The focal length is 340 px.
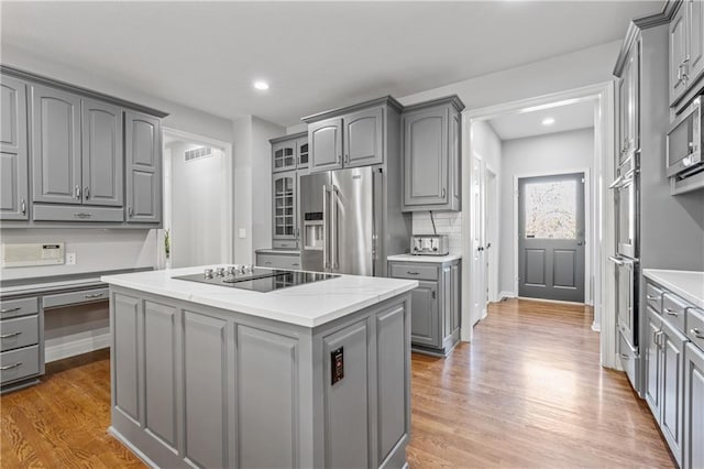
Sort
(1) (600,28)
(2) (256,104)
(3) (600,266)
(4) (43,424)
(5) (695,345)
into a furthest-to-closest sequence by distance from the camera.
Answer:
(2) (256,104), (3) (600,266), (1) (600,28), (4) (43,424), (5) (695,345)

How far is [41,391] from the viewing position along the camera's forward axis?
8.56 ft

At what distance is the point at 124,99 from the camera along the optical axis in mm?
3365

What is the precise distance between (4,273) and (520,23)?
4649mm

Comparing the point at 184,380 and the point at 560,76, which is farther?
the point at 560,76

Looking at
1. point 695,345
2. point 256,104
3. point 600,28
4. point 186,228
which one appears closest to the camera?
point 695,345

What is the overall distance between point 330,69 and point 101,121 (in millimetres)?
2160

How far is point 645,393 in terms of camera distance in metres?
2.19

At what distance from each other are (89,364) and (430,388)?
10.1 ft

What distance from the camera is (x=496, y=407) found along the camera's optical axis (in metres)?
2.30

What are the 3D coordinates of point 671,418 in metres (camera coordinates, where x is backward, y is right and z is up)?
(-1.68, 1.58, -0.91)

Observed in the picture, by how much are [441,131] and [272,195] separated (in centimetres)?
262

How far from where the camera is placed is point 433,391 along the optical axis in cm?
255

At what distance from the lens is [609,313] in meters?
2.96

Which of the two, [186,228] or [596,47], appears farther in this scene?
[186,228]

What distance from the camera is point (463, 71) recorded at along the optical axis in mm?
3328

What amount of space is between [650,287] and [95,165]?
431 cm

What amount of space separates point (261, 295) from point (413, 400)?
1563mm

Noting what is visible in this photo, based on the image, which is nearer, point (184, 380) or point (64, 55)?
point (184, 380)

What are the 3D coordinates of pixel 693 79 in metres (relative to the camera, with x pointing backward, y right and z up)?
(-1.75, 1.76, 0.79)

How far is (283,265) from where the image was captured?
4402 mm

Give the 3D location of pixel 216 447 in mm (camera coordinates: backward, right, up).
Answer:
(-1464, -586, -918)

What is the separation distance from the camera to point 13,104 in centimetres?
260
